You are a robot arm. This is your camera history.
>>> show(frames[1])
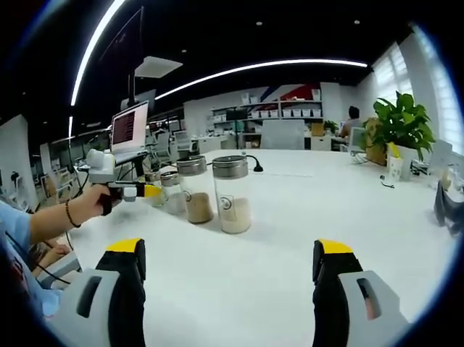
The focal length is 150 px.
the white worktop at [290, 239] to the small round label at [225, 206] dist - 11.6 centimetres
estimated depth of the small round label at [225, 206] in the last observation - 23.2 centimetres
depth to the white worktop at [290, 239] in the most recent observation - 21.0 centimetres
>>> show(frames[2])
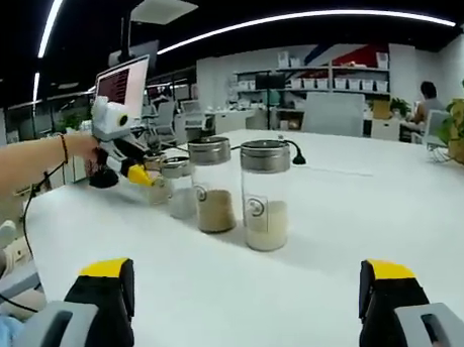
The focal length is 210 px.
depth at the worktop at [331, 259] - 21.1 centimetres
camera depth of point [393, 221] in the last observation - 25.2 centimetres
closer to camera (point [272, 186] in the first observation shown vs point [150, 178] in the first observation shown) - point [150, 178] in the first observation shown
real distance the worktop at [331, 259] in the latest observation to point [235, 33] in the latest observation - 584.6 centimetres
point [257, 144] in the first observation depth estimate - 530.7 centimetres
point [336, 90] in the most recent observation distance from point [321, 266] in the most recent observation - 501.6 centimetres
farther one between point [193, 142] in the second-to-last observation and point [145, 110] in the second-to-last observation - point [193, 142] in the second-to-last observation
